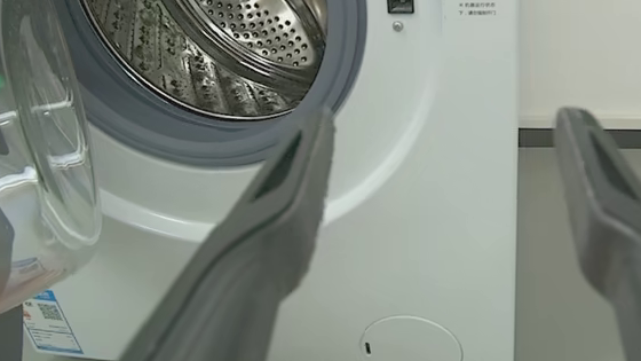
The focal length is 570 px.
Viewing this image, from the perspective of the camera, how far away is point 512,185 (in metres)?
0.50

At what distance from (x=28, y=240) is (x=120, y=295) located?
407mm

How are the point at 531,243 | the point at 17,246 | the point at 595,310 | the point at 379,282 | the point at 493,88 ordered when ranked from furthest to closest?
the point at 531,243 → the point at 595,310 → the point at 379,282 → the point at 493,88 → the point at 17,246

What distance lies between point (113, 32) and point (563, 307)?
2.194 feet

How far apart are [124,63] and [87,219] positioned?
334 millimetres

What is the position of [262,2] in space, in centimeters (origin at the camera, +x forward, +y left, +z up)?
(88.8, 9.3, 27.8)

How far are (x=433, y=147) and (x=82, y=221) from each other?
274 mm

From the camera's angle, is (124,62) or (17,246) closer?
(17,246)

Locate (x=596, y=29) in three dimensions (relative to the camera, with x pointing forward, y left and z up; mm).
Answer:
(939, -499, 271)

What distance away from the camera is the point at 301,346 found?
2.287 ft

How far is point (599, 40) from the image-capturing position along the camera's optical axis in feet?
3.11

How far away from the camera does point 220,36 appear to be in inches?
35.97

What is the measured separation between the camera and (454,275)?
0.58 meters

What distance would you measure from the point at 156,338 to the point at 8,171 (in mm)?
304

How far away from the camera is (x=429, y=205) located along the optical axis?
53.6cm

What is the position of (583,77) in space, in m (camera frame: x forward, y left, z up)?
(0.995, -0.494, 0.191)

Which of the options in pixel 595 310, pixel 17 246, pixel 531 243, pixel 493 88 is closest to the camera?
pixel 17 246

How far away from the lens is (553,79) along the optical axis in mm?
1015

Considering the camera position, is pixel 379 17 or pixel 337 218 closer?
pixel 379 17

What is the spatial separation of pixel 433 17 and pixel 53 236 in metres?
0.30

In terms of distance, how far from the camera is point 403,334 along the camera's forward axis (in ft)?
2.10

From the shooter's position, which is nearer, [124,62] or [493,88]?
[493,88]

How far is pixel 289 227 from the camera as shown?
0.09m
